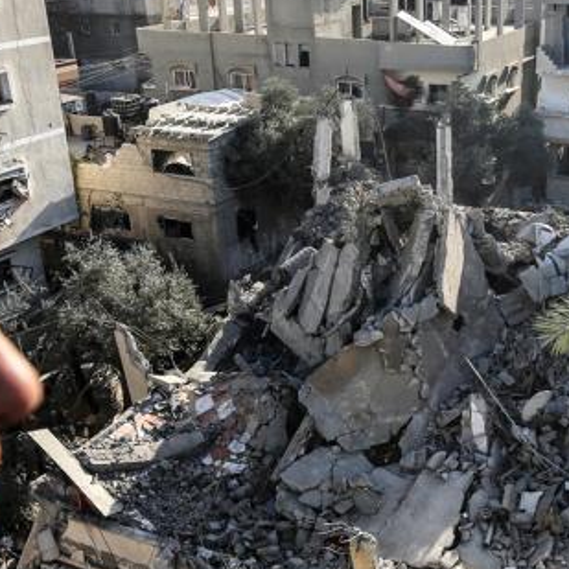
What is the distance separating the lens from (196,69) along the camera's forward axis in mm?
25423

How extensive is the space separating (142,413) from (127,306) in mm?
3558

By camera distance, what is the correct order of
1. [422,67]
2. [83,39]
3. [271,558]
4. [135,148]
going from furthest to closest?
[83,39] > [422,67] > [135,148] > [271,558]

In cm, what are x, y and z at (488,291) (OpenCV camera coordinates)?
(263, 12, 1182)

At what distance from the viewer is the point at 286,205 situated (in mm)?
19909

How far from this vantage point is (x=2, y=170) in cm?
1768

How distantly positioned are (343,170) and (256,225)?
5.04 meters

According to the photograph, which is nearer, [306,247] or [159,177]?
[306,247]

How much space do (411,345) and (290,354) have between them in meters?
2.03

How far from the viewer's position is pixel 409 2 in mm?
27335

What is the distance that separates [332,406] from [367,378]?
1.77 ft

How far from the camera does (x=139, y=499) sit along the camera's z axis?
10182mm

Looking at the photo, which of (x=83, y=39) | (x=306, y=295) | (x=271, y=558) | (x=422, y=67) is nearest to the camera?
(x=271, y=558)

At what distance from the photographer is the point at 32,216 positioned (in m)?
18.7

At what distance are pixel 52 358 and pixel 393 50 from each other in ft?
42.6

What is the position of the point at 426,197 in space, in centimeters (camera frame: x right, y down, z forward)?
(181, -109, 1181)

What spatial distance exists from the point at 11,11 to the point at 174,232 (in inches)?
215

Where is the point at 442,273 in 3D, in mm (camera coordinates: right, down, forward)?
(1915, -114, 11103)

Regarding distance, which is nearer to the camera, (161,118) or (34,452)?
(34,452)

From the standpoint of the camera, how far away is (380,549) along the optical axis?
29.9ft

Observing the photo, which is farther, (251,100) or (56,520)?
(251,100)

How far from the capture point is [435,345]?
1100 centimetres

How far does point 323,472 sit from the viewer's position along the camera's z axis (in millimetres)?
10170
